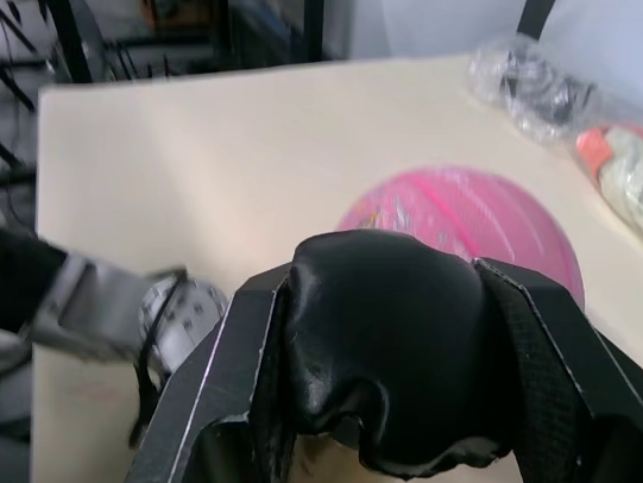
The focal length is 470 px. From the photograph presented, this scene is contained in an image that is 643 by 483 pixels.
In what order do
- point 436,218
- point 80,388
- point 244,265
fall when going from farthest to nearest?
point 244,265, point 80,388, point 436,218

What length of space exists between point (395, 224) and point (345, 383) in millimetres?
213

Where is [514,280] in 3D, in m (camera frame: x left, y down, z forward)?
(-0.032, 0.007, 0.077)

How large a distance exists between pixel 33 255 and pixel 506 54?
751 mm

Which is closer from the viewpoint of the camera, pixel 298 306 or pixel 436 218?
pixel 298 306

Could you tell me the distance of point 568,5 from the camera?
0.938 m

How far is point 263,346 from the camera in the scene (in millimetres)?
66

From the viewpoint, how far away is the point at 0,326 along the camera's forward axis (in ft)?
0.903

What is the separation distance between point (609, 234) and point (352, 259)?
0.557m

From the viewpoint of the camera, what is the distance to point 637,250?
0.508m

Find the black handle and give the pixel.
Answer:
[378,345]

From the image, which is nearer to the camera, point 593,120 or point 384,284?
point 384,284

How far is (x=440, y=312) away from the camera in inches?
2.84

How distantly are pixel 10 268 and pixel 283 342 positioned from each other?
0.263 metres

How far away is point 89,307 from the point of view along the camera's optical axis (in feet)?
0.963

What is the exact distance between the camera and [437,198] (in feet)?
0.900

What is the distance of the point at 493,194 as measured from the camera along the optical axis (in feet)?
0.900

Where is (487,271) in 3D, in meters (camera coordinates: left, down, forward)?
(-0.031, 0.006, 0.085)
